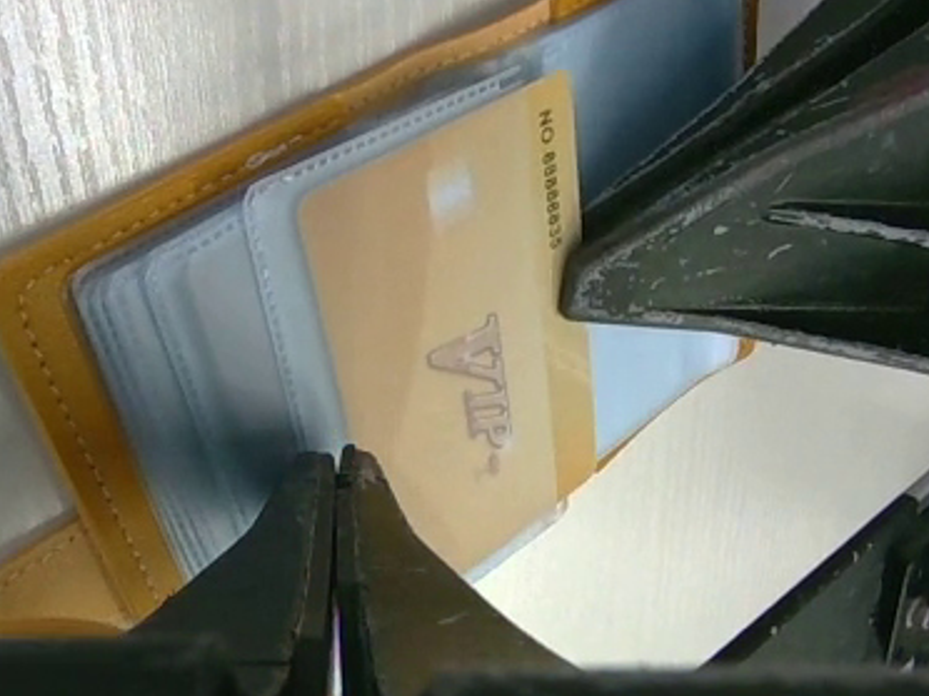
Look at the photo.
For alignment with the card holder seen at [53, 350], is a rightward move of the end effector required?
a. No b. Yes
a
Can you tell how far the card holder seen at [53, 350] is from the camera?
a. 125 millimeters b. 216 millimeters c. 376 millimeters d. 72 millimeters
a
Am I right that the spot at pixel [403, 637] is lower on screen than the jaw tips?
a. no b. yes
b
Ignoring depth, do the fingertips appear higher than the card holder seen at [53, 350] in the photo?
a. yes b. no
b
